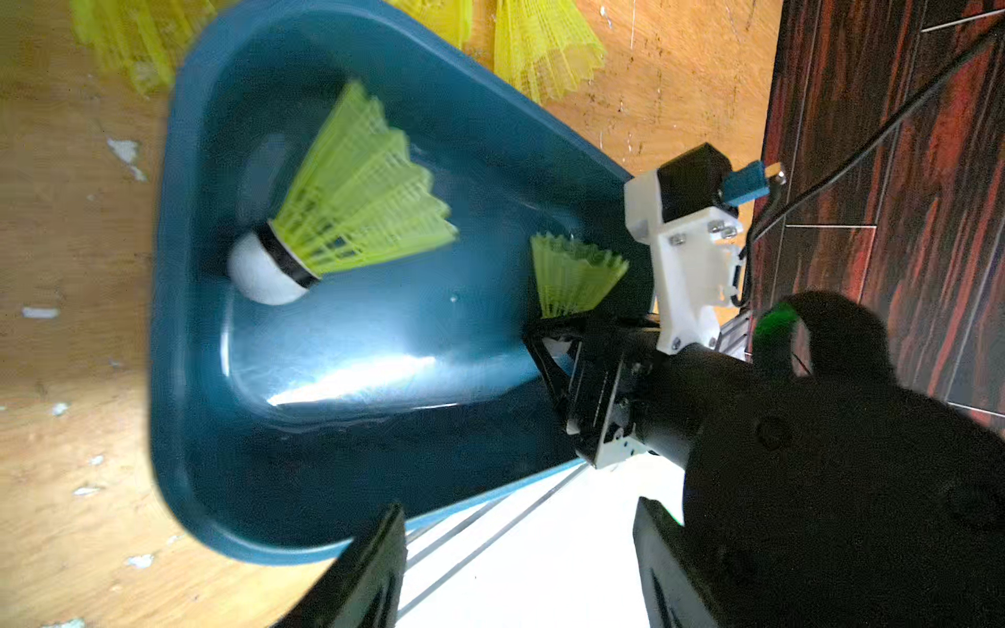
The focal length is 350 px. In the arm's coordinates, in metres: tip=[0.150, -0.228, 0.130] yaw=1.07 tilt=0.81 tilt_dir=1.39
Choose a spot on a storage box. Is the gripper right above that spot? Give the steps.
Storage box: at (168, 326)
Going straight down, the gripper lands at: (345, 382)
Offset right in the picture ≈ -0.058 m
Offset up in the picture ≈ 0.049 m
Picture right, in the arm's axes = (cos(yaw), sin(yaw)) = (cos(1.07), sin(1.07)) = (0.480, 0.877)
Picture up, in the arm's axes = (-sin(yaw), cos(yaw)) = (-0.877, 0.480)
Move = offset right * picture right + offset up * picture up = -0.058 * (0.480, 0.877) + 0.049 * (-0.877, 0.480) = (-0.071, -0.027) m
Goal = tip + move = (0.150, -0.228) + (-0.071, -0.027) = (0.079, -0.255) m
Length of the move = sqrt((-0.071)^2 + (-0.027)^2) = 0.076 m
Lined up (within 0.02 m)? 0.076 >= 0.02, so no
